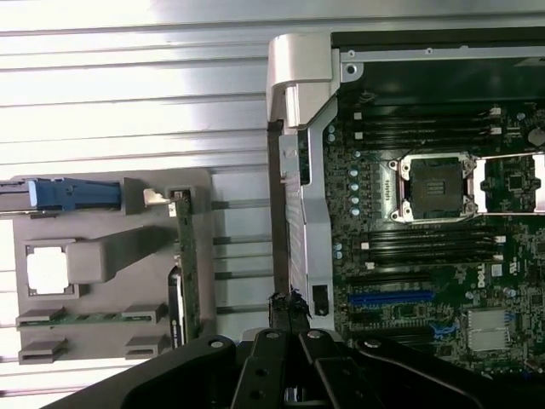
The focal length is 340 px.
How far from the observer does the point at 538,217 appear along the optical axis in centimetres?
37.0

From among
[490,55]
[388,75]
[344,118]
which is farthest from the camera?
[344,118]

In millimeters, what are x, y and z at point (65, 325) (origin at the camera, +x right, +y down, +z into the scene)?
(-216, 122, 346)

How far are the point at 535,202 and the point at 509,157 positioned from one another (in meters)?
0.064

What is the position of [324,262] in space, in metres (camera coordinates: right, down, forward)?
(0.033, 0.034, 0.213)

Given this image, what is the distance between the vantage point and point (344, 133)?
0.356 meters

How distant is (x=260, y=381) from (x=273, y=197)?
0.938 feet

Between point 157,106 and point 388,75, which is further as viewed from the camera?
point 157,106

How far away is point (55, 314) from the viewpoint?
0.355 metres

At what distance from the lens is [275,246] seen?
36.3 cm

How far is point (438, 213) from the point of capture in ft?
1.197

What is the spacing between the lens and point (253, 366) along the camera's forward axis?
87 millimetres

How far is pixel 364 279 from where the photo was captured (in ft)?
1.198

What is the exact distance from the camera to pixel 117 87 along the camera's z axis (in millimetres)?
369

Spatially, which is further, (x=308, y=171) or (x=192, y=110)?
(x=192, y=110)

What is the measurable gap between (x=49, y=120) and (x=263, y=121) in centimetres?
23.8

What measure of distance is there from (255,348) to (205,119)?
314 millimetres
